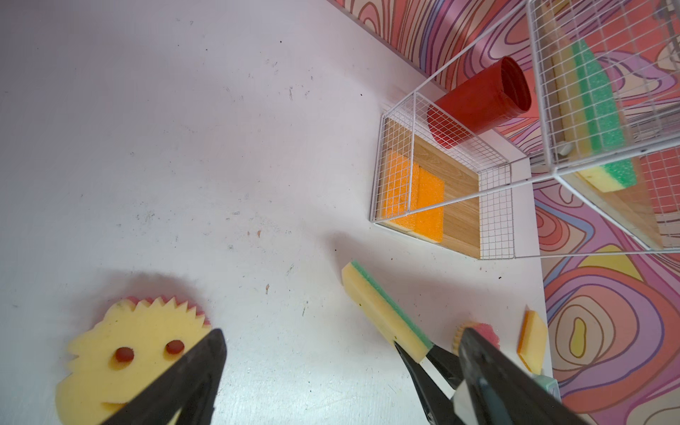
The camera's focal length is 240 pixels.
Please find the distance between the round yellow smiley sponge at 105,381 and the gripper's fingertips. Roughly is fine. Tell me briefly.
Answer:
8in from the fingertips.
